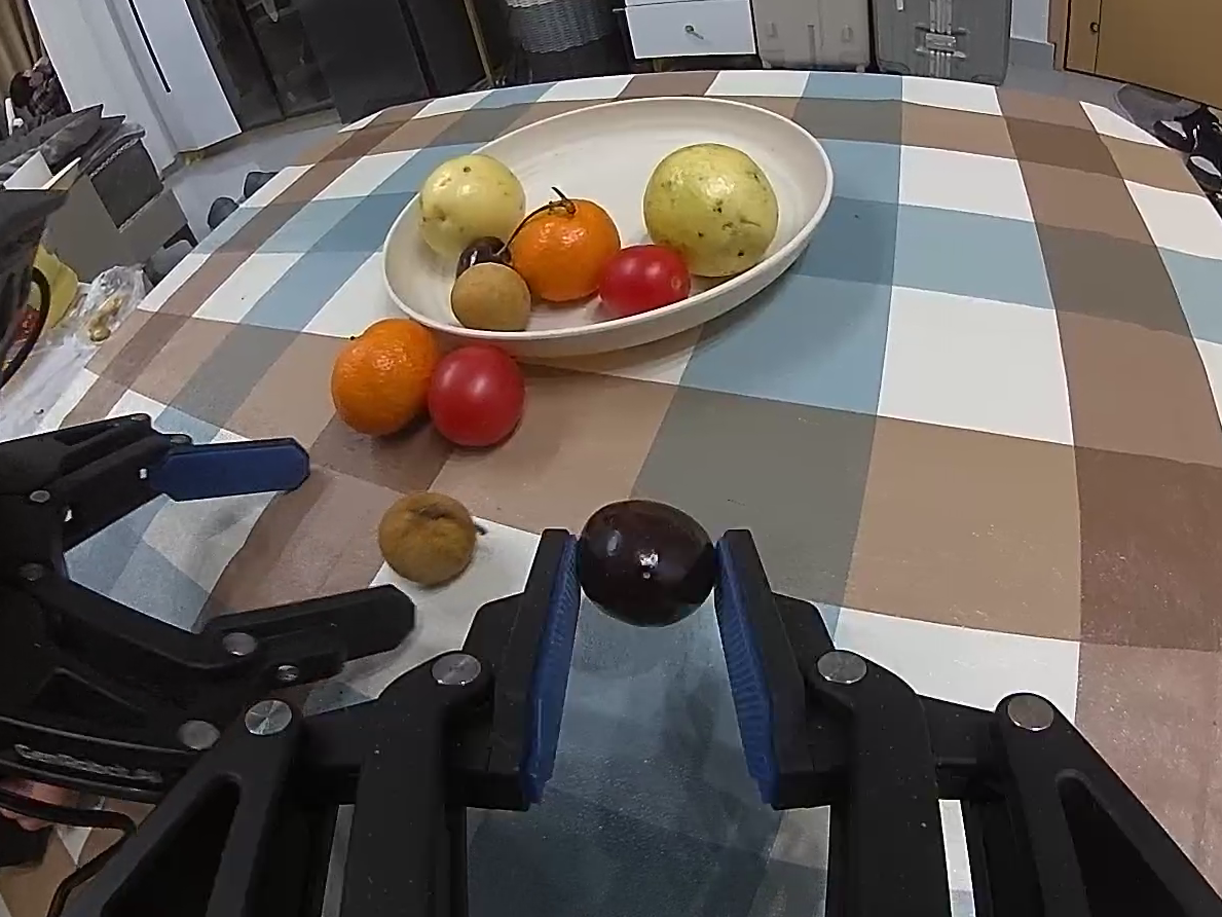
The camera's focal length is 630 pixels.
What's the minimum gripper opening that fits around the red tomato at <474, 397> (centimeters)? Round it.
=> 3
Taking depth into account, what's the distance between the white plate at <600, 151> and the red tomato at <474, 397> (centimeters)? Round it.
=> 21
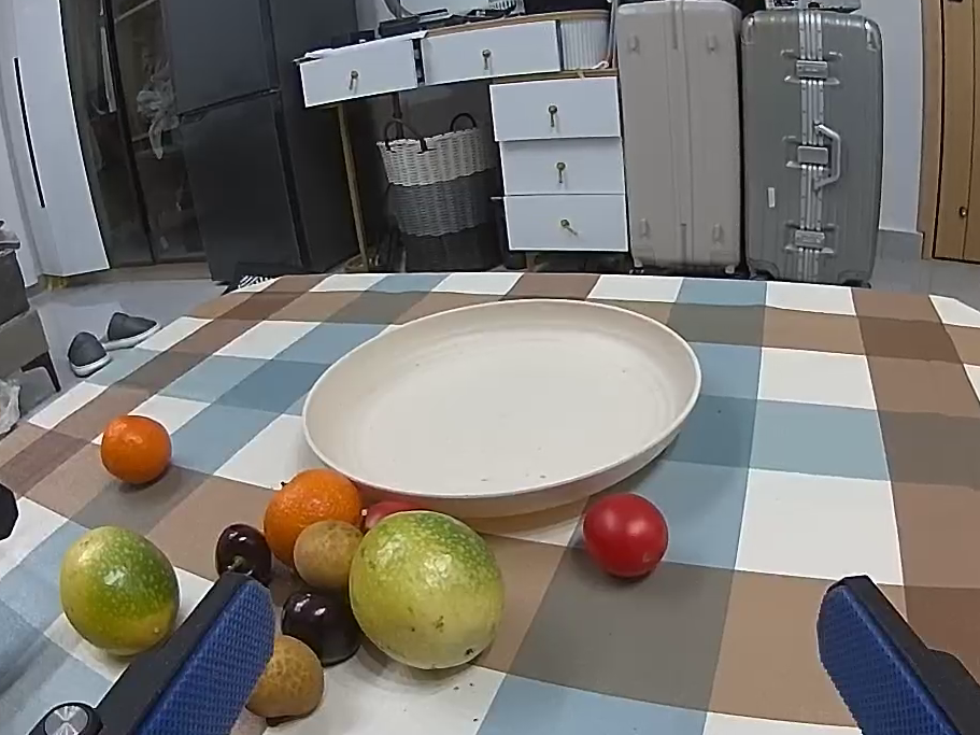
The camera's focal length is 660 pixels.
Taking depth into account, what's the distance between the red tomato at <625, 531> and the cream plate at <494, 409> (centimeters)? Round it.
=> 15
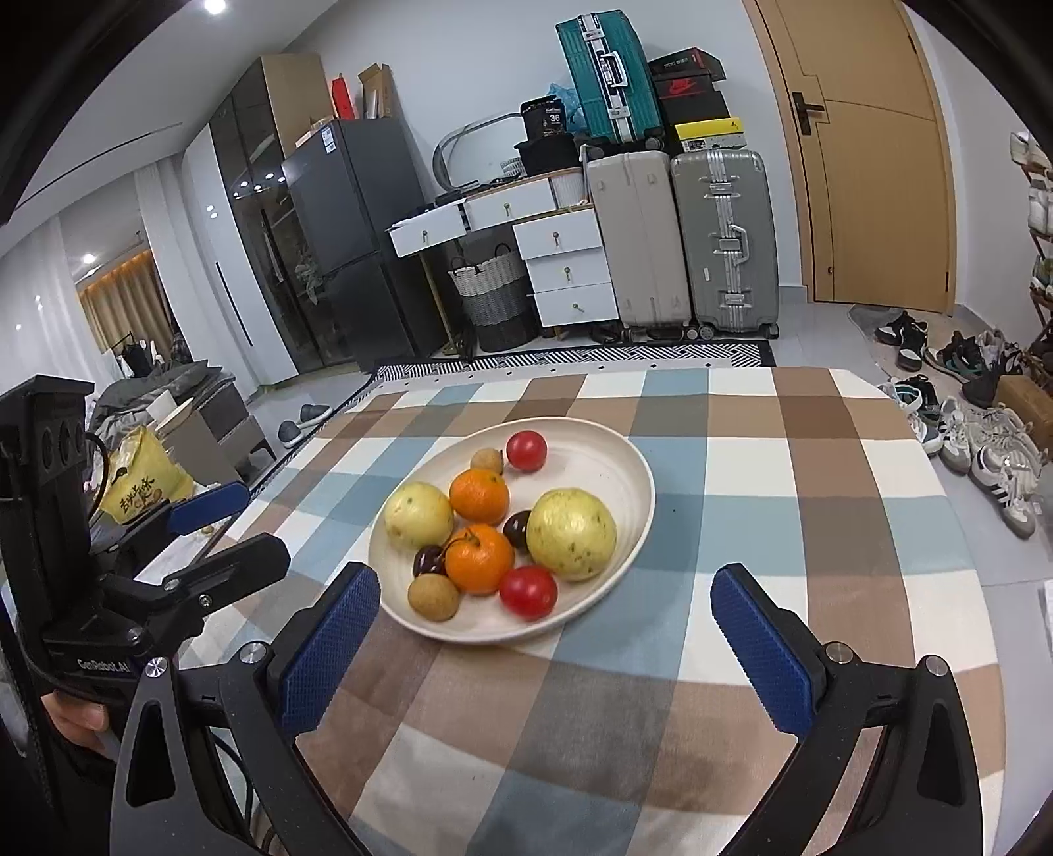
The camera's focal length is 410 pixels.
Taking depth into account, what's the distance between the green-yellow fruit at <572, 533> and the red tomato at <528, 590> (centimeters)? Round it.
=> 4
